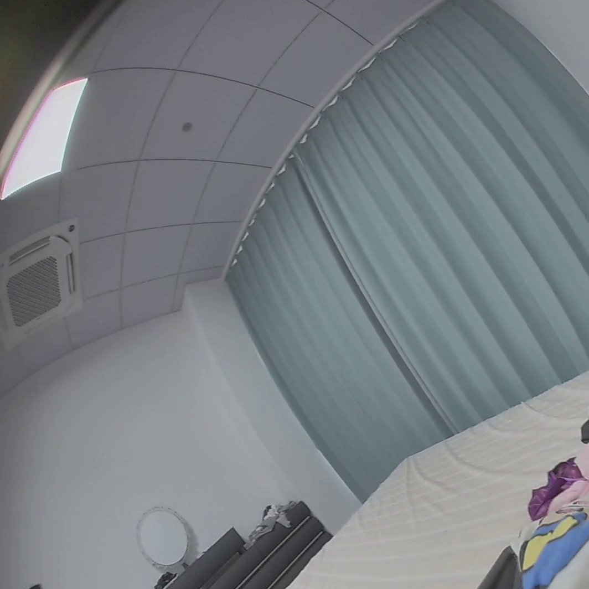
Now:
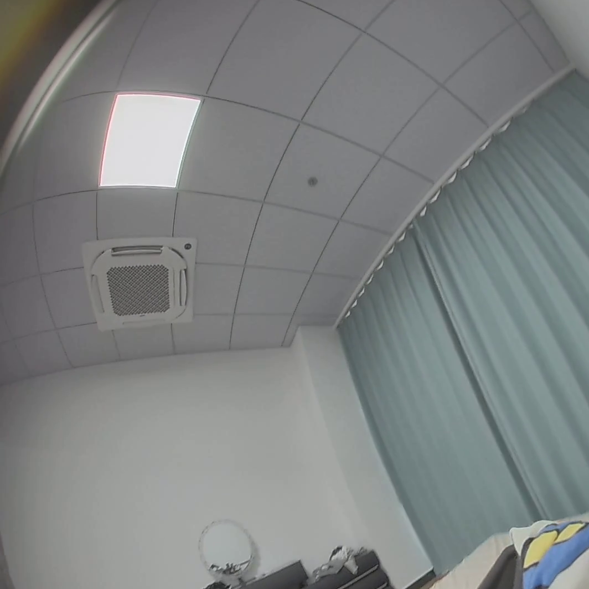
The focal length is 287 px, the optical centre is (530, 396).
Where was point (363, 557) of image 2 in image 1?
[293, 510]
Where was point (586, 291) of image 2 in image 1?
[470, 202]
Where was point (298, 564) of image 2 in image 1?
[232, 531]
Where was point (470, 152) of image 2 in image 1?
[352, 72]
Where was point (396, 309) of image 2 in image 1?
[282, 246]
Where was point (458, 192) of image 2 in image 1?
[338, 114]
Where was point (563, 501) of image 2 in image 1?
[469, 412]
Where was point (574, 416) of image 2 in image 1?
[467, 328]
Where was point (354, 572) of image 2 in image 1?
[288, 526]
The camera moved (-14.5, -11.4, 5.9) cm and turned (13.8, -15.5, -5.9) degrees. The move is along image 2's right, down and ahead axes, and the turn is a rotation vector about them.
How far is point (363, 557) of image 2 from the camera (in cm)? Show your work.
Same point in image 1: (293, 510)
Lens distortion: too large to triangulate
Depth ≈ 214.0 cm
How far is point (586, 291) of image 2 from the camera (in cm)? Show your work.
Same point in image 1: (470, 202)
Lens distortion: too large to triangulate
Depth ≈ 152.5 cm
